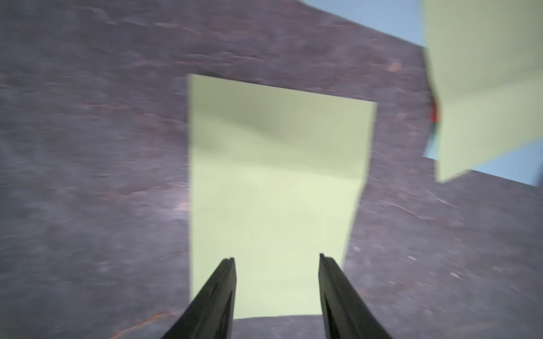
1. What's the distance from my viewpoint to the surface at 144,30? Reply in plain English.
I'd estimate 124 millimeters.
2. Going by depth from the camera, is the surface at 168,82 the nearer one relative to the surface at 130,282? Yes or no?
yes
3. In this picture, how far from the camera is the surface at 340,291? Reply in plain English.
Roughly 70 millimeters from the viewpoint.
4. Depth reading at the surface at 319,53? Reply in plain English.
Roughly 143 millimeters.
5. I'd like to know the distance between the surface at 319,53 and the surface at 396,173. Reply in plain English.
Approximately 123 millimeters.
6. Please tell me whether the surface at 80,165 or the surface at 396,173 is farther from the camera. Reply in plain English.
My answer is the surface at 396,173.
7. From the surface at 144,30, how far is the surface at 340,291? Reply in plain English.
Looks like 176 millimeters.
